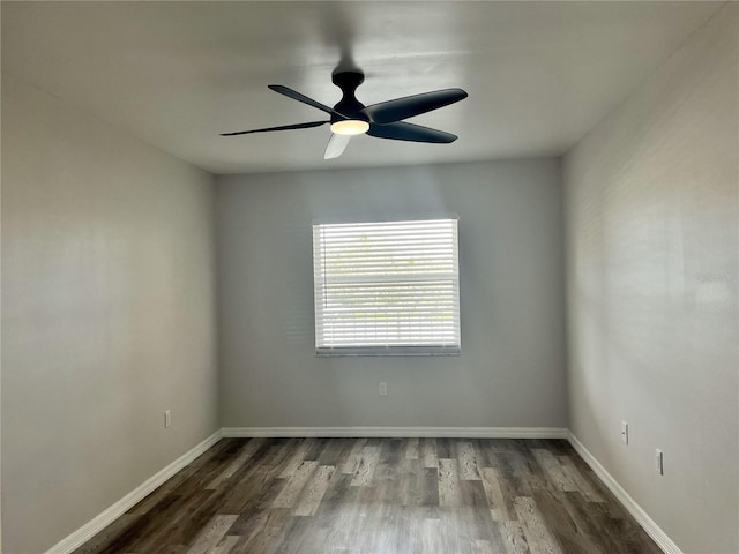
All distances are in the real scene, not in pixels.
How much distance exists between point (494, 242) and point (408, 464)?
2006mm

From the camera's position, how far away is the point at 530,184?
4.34m

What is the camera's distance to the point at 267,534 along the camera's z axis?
2.75m

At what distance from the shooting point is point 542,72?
2498 millimetres

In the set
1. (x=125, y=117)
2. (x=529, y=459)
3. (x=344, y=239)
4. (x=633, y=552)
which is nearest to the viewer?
(x=633, y=552)

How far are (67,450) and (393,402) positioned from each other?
2.59 metres

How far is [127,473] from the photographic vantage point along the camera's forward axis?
3.17 meters

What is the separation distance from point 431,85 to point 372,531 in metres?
2.45

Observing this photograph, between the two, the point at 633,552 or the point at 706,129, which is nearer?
the point at 706,129

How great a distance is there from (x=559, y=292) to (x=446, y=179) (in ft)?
4.59

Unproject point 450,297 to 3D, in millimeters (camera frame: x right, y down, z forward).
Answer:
(725, 180, 4422)

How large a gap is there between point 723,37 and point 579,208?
194 centimetres

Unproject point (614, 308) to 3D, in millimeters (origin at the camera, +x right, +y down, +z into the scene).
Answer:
(1541, 199, 3117)

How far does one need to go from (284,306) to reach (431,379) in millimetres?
1497

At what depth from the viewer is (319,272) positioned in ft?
15.0

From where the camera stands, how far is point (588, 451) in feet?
12.1

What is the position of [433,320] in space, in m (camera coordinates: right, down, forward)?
(0.57, 0.39, 4.43)

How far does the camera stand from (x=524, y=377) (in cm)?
434

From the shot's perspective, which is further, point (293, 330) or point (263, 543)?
point (293, 330)

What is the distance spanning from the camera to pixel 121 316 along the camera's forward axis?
10.4 ft

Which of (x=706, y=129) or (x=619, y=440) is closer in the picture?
(x=706, y=129)

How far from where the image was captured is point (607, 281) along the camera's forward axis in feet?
10.6

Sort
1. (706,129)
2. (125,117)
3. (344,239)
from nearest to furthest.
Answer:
1. (706,129)
2. (125,117)
3. (344,239)
